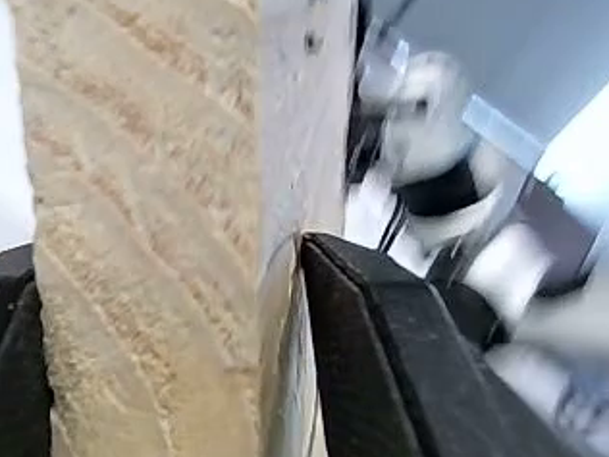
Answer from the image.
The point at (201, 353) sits 2.8 in from the camera.
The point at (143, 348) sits 2.8 in from the camera.
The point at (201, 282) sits 2.7 in from the camera.
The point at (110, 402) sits 2.8 in from the camera.
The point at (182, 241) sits 2.6 in from the camera.
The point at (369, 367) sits 2.7 in from the camera.
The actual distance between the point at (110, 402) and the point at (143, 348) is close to 0.4 in.
